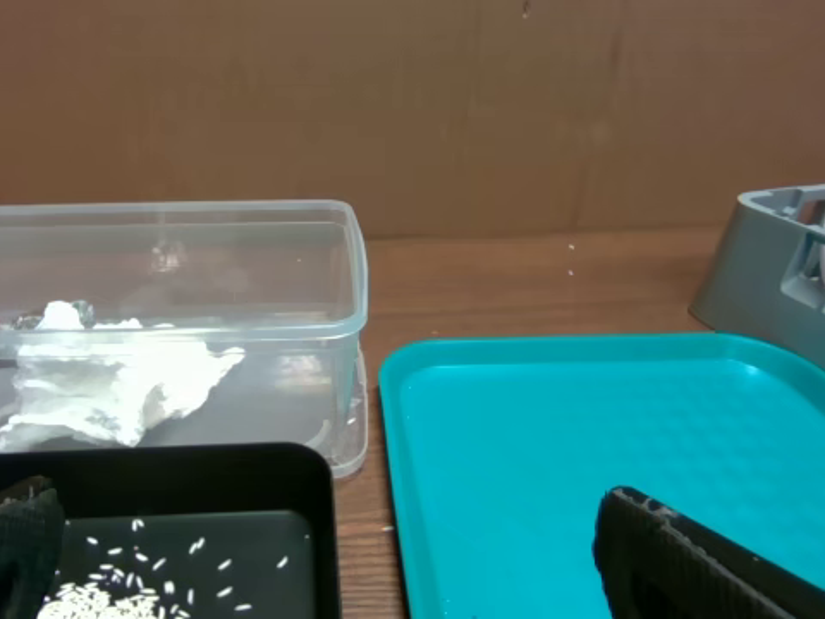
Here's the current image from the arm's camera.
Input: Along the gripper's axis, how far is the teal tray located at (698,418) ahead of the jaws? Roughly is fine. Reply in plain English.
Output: The axial distance from the jaws to the teal tray located at (698,418) is 219 mm.
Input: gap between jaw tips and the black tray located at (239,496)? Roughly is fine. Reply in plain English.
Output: The separation between the fingertips and the black tray located at (239,496) measures 215 mm.
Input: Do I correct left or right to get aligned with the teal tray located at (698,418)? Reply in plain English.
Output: Horizontally, the teal tray located at (698,418) is offset from the gripper to the right.
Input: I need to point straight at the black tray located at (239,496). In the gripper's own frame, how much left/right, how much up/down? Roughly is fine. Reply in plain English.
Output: In the end effector's frame, pointing the fingers straight at the black tray located at (239,496) calls for a shift of 48 mm to the left and 146 mm down.
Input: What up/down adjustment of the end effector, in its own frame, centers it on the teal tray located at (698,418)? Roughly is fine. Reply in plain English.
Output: The up/down move of the end effector in its own frame that lines it up with the teal tray located at (698,418) is 147 mm down.
